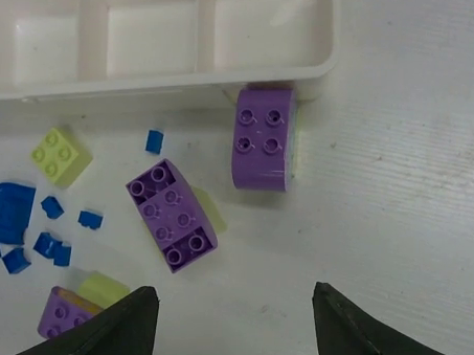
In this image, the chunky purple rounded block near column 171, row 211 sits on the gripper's left.
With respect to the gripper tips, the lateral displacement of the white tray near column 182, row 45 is 4 cm to the left.
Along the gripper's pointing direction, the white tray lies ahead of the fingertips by 22 cm.
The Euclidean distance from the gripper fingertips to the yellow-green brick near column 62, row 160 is 22 cm.
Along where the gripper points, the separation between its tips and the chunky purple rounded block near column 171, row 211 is 9 cm.
